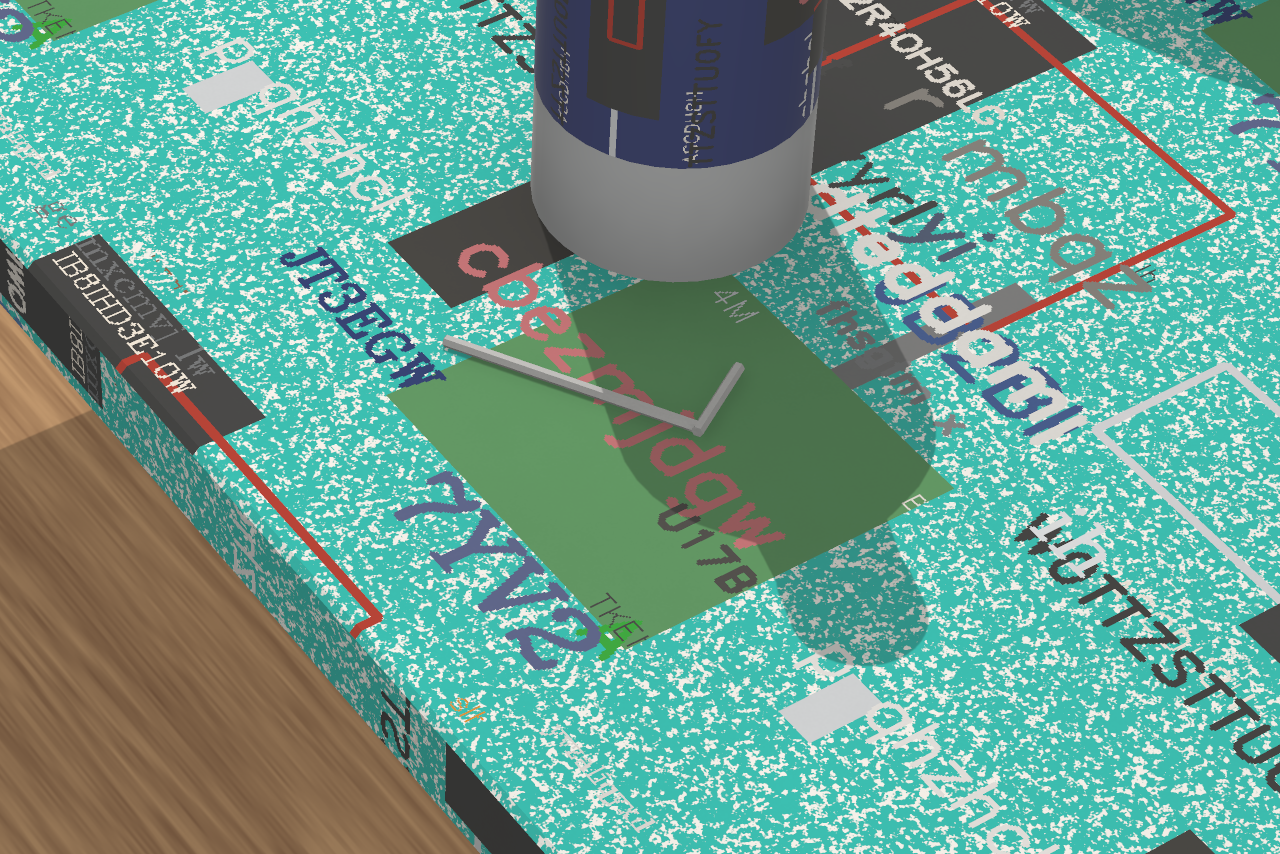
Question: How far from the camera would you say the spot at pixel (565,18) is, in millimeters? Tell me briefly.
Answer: Close to 1162 mm.

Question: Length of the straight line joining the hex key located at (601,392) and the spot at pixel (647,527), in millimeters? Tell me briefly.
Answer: Roughly 47 mm.

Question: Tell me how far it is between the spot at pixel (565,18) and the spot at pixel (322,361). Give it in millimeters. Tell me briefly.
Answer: 109 mm

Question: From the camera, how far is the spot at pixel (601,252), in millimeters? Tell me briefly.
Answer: 1204 mm.

